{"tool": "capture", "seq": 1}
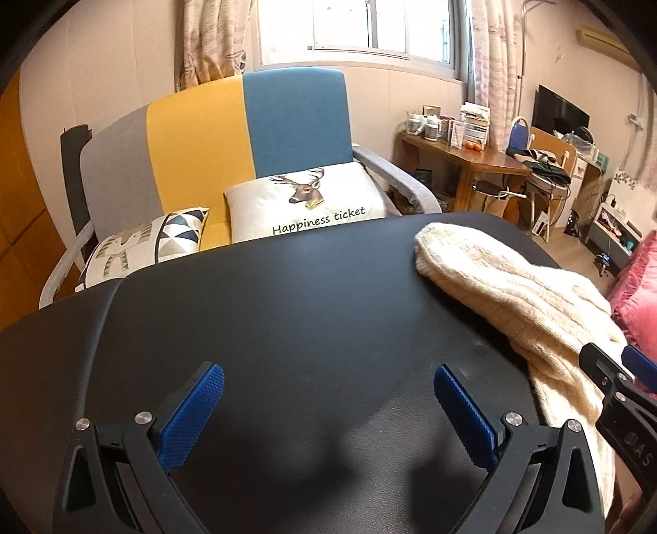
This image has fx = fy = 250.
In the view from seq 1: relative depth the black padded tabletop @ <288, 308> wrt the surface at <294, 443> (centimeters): 12
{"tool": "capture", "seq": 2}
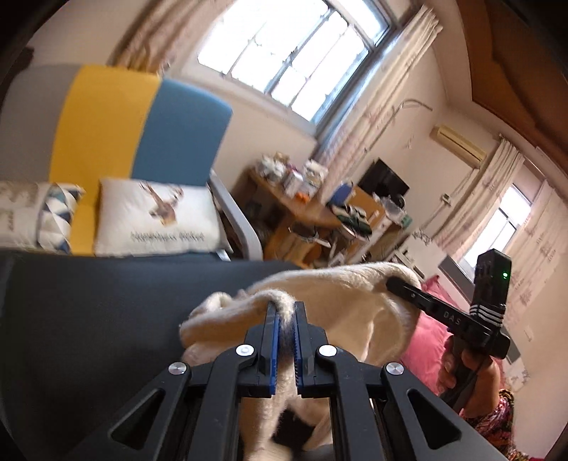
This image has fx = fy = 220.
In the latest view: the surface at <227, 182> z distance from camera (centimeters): 136
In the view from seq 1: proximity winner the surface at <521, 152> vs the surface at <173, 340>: surface at <173, 340>
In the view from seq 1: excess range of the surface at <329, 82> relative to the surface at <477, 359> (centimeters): 45
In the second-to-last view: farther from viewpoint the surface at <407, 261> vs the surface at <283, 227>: surface at <283, 227>
